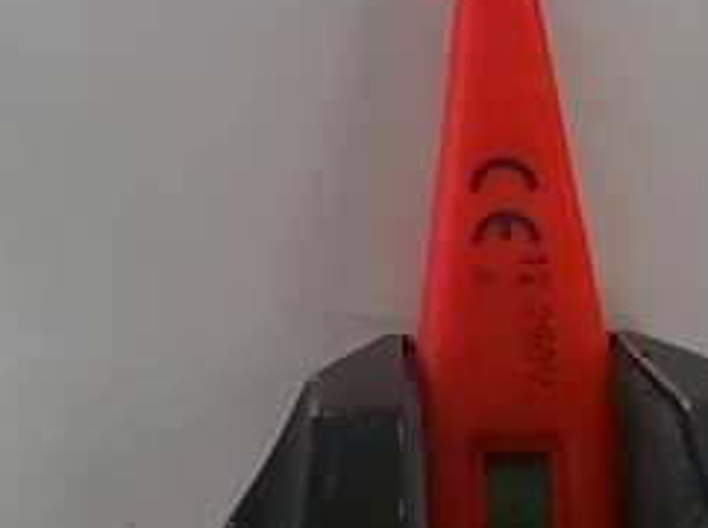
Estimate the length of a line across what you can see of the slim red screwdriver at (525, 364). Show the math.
True size ≈ 1.5 cm
Endpoints: (418, 366), (606, 363)
Size in the image = √((606 - 418)² + (366 - 363)²) = 188 px
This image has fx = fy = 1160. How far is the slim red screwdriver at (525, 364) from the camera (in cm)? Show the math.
Depth = focal length × true size / size in the image = 1160 × 1.5 / 188 = 9.3 cm
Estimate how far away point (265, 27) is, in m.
0.109
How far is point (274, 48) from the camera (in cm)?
10.8
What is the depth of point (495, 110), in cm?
9.6
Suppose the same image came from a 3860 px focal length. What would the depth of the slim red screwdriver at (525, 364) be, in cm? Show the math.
Depth = focal length × true size / size in the image = 3860 × 1.5 / 188 = 30.8 cm
